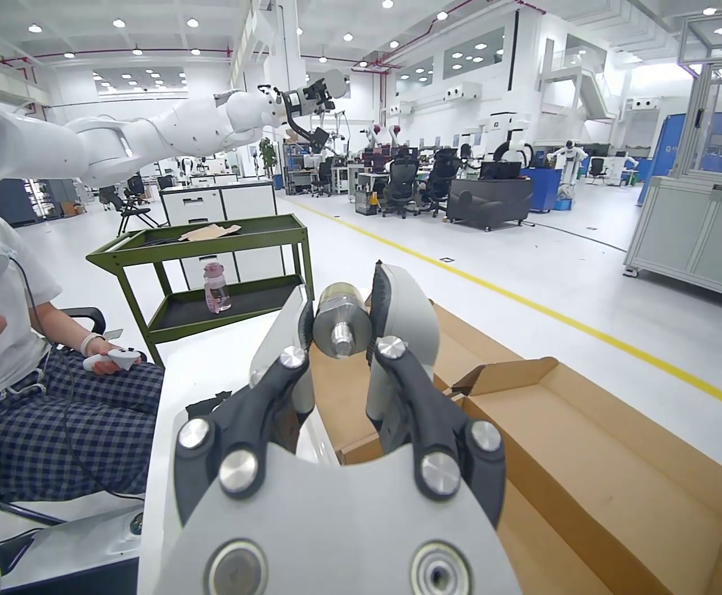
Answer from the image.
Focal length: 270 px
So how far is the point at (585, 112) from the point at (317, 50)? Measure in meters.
5.58 meters

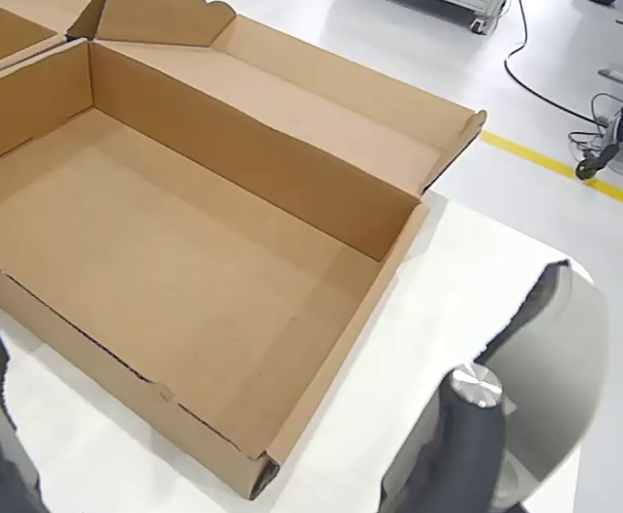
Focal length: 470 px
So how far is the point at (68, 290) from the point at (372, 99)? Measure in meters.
0.39 meters

